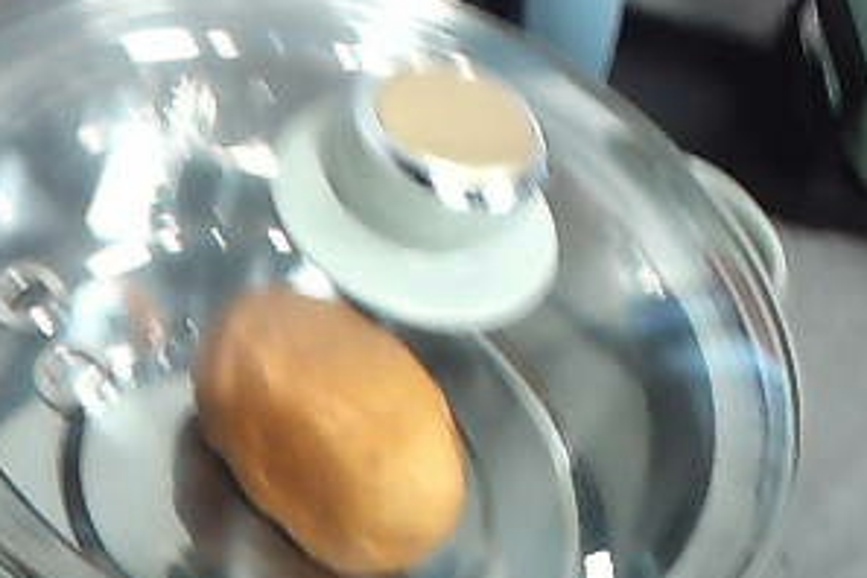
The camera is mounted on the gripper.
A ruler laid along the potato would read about 90 millimetres.
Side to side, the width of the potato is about 63 millimetres.
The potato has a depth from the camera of 362 millimetres.
